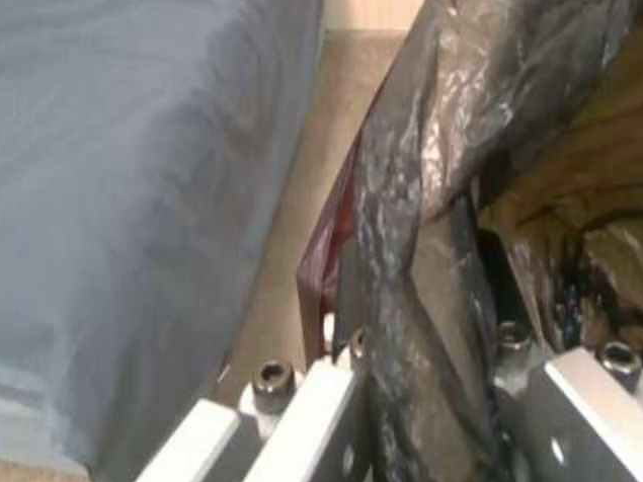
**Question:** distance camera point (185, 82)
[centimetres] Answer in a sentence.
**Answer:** Point (185, 82) is at a depth of 50.3 cm.

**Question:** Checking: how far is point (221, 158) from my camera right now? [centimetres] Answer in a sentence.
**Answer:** The depth of point (221, 158) is 52.2 cm.

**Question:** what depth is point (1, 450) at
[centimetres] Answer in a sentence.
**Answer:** Looking through the camera, point (1, 450) is about 63.1 cm away.

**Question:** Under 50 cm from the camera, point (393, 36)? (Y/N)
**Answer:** N

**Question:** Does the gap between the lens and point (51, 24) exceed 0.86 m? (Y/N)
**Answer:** N

